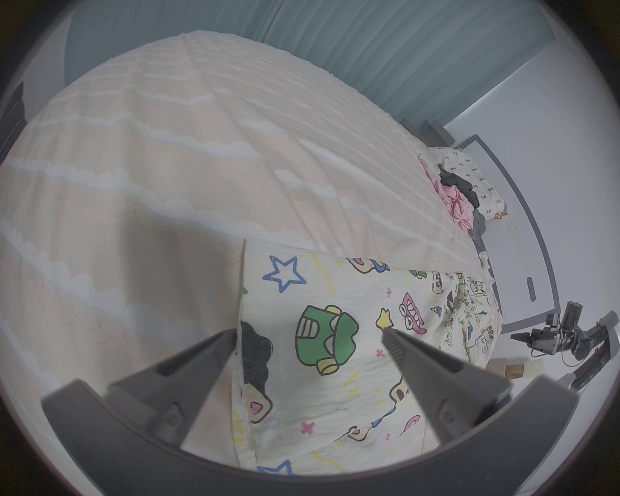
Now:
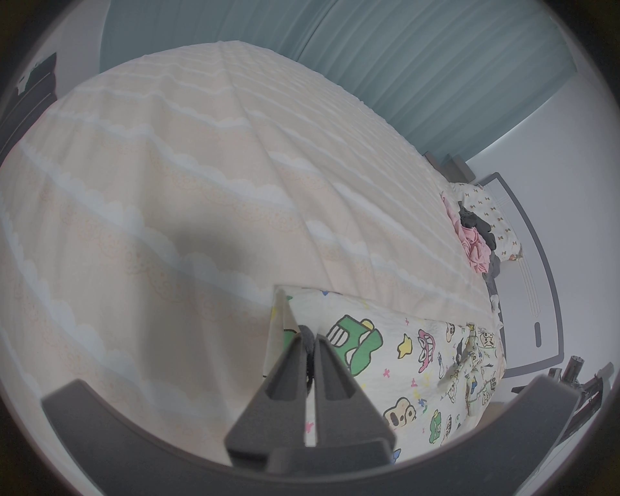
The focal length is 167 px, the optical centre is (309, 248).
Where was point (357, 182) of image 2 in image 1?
[324, 140]
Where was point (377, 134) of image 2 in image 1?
[347, 101]
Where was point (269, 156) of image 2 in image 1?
[236, 122]
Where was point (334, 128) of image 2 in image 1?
[300, 97]
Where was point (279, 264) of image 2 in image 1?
[249, 203]
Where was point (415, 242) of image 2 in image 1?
[389, 192]
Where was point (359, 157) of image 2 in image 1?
[326, 120]
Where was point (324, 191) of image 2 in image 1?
[290, 147]
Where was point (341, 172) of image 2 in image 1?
[307, 132]
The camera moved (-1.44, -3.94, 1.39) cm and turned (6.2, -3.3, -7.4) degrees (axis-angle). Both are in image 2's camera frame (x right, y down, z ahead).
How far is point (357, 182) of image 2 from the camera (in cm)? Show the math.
Match in image 1: (324, 140)
Lens distortion: too large to triangulate
Estimated depth ≈ 23.8 cm
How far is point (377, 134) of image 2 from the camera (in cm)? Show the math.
Match in image 1: (347, 101)
Lens distortion: too large to triangulate
Estimated depth ≈ 48.2 cm
